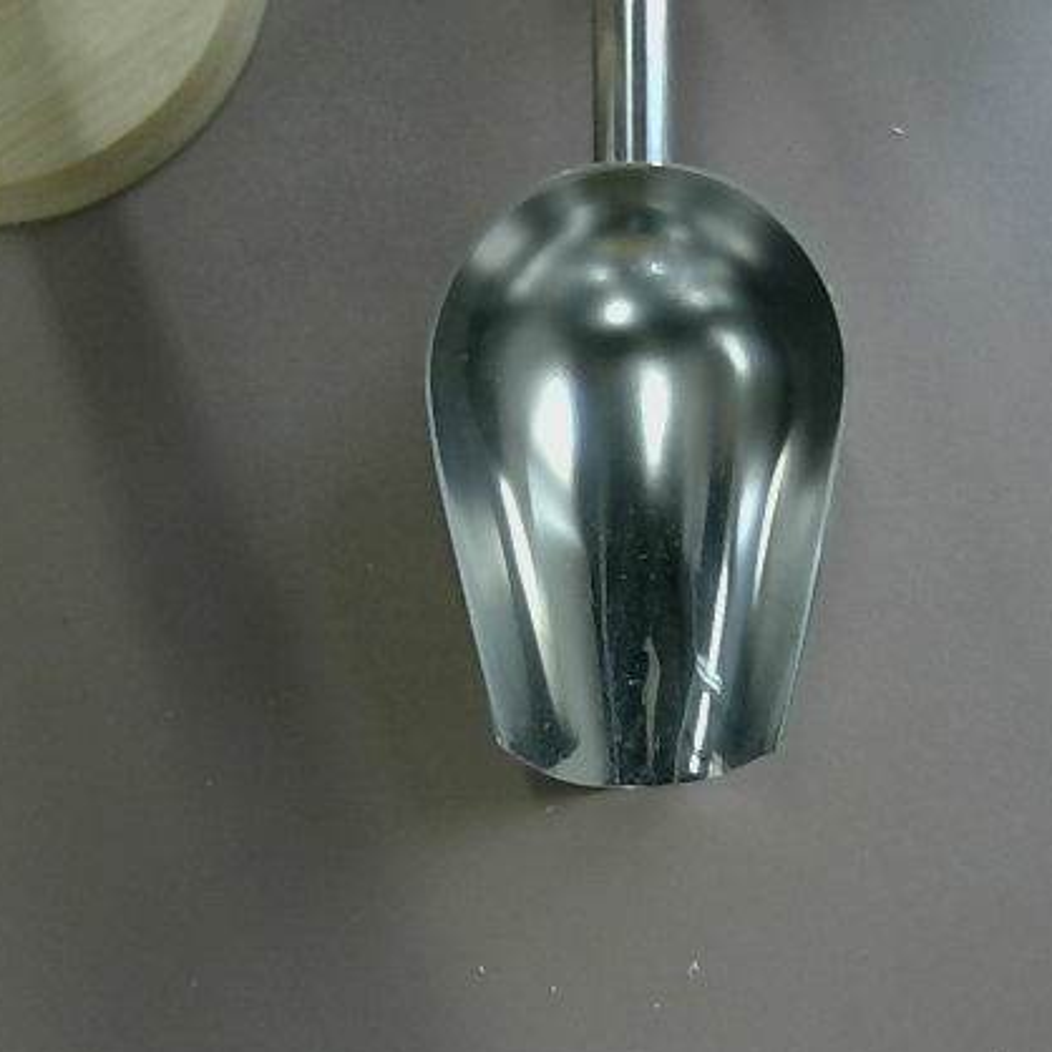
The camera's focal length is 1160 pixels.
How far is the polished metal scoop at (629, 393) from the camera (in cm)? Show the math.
True size: about 9.5 cm
Edges: (429, 393), (841, 393)
Apparent size = 841 - 429 = 412 px
Distance = focal length * true size / apparent size = 1160 * 9.5 / 412 = 26.7 cm
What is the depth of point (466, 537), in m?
0.270
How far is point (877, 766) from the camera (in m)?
0.303
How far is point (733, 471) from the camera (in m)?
0.272
